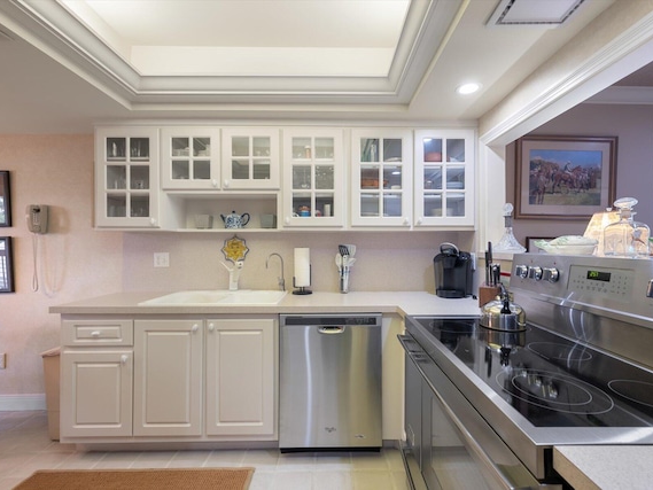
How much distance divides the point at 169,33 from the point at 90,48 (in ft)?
1.63

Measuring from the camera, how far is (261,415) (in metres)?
1.93

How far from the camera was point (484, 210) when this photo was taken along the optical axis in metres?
2.14

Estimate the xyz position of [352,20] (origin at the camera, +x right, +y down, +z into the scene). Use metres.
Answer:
(0.15, -1.26, 1.77)

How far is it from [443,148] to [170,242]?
2221mm

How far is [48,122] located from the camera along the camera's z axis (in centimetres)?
236

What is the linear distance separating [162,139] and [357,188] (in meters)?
1.40

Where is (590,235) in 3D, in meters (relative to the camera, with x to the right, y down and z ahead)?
(1.33, -0.05, 1.55)

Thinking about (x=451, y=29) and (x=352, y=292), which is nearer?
(x=451, y=29)

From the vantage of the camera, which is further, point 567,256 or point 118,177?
point 118,177

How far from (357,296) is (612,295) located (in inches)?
57.0

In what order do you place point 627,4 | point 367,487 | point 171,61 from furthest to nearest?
point 171,61
point 367,487
point 627,4

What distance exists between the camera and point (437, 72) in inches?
62.3

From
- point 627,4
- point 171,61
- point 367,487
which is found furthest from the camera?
point 171,61

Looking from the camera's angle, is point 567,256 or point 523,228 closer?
point 567,256

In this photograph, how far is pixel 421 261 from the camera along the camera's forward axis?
2.54m

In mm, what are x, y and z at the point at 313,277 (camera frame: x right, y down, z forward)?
(-96, 258, 2540)

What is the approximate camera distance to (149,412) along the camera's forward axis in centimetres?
193

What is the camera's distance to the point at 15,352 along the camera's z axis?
2646 mm

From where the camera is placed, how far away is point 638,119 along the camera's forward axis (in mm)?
2321

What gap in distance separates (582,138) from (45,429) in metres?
4.48

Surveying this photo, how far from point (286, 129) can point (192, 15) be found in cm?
79

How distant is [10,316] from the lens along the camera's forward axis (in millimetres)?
2657
